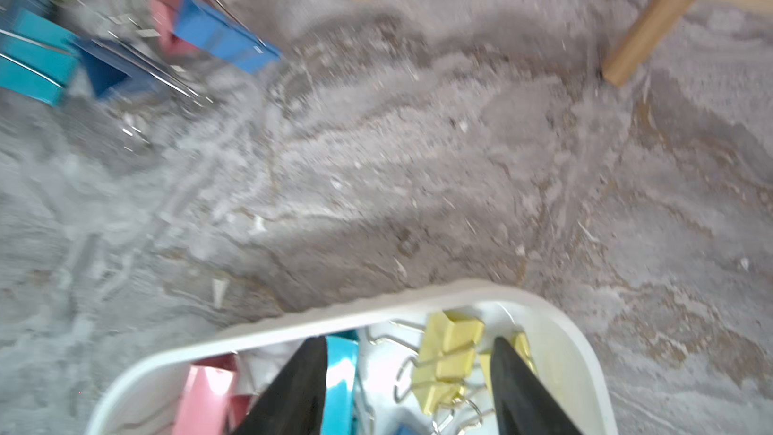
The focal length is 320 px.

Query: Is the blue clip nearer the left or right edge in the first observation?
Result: left
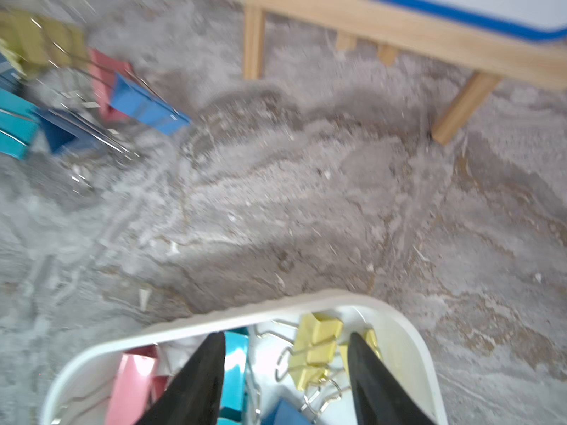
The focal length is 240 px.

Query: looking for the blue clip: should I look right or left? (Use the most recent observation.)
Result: left
